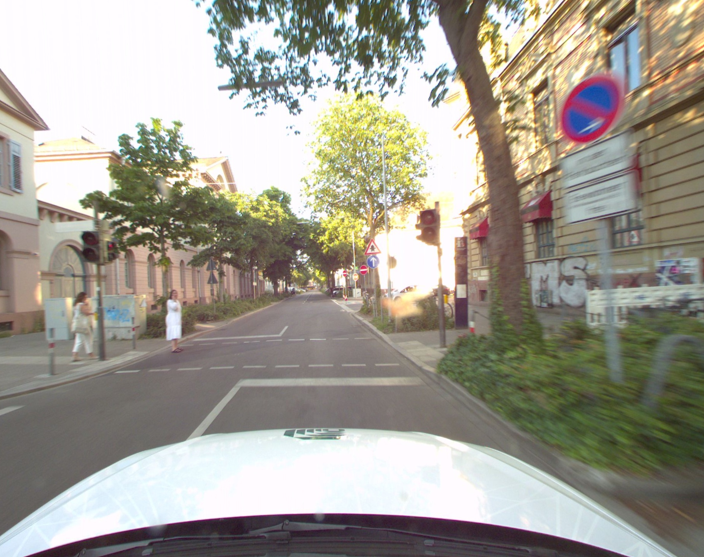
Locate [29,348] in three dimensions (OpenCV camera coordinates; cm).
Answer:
(-936, 201, 970)

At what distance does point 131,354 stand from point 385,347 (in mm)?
6649

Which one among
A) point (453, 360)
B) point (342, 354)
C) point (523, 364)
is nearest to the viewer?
point (523, 364)

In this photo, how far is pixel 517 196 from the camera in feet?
17.6

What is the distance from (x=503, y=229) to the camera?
17.4 feet

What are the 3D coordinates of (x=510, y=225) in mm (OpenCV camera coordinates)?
(2063, -685, 5254)

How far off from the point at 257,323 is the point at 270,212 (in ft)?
61.9

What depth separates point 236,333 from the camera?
1381cm

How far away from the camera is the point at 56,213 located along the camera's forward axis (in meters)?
15.5

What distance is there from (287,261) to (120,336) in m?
42.2

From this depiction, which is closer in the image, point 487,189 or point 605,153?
point 605,153

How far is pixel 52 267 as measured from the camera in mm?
15616

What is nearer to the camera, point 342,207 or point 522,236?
point 522,236

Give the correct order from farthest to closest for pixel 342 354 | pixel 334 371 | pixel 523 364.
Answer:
pixel 342 354 > pixel 334 371 > pixel 523 364

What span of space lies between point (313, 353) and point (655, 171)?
9473 millimetres

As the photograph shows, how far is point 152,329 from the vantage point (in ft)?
41.6

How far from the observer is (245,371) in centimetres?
687

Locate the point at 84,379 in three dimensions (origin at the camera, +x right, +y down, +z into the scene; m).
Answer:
(-5.10, 1.90, 6.49)

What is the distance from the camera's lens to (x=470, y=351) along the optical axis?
5.93 m

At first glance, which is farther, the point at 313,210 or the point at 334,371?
the point at 313,210

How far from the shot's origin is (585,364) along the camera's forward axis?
4.31 meters

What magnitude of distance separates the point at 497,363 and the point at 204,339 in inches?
406

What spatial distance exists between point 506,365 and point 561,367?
78 centimetres
